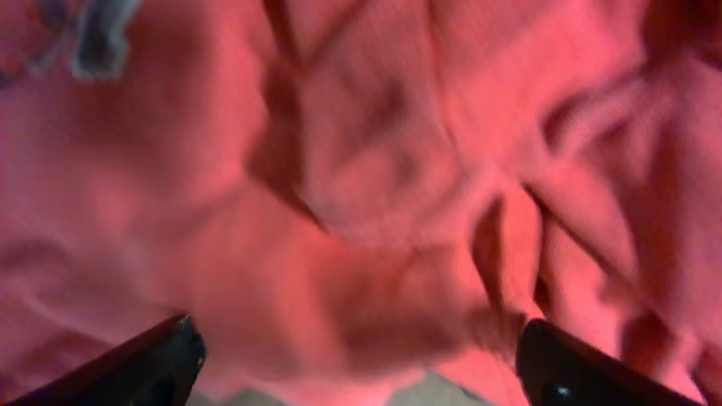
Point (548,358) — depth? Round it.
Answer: 8 cm
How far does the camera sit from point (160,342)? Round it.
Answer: 8 cm
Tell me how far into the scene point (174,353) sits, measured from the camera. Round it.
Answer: 8 cm
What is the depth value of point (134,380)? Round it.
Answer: 7 cm
